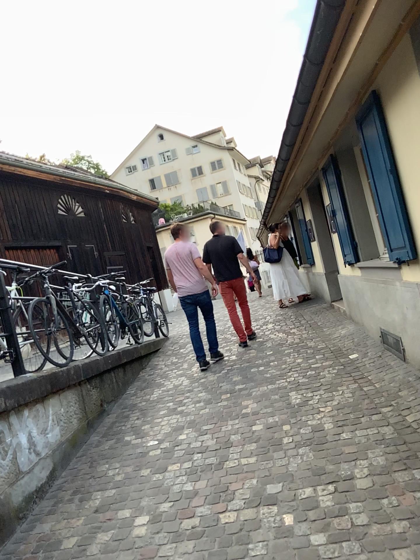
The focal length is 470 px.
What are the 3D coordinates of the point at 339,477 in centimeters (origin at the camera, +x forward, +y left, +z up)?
(270, -74, -115)

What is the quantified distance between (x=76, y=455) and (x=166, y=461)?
3.06 feet

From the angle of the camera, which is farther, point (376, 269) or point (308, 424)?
point (376, 269)

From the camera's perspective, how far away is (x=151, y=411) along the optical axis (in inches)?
181

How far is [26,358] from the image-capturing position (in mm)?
3910

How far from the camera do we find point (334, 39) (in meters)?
2.88

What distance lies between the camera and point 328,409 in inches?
144

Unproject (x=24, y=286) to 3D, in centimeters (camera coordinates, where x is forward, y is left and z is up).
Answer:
(415, 166, -7)

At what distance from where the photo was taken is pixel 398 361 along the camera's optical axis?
173 inches

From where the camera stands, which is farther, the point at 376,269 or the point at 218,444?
the point at 376,269

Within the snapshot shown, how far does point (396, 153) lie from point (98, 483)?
3120 mm

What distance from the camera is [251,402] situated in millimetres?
4227

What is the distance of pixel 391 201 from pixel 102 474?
2974 mm

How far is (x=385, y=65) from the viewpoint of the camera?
2.97m

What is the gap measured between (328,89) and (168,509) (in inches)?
123

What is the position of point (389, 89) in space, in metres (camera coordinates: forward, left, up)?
(3.01, -1.15, 1.22)

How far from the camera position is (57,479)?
3.53 metres

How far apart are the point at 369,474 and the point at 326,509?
15.2 inches

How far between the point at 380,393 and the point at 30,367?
2841 millimetres

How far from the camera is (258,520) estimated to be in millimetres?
2498
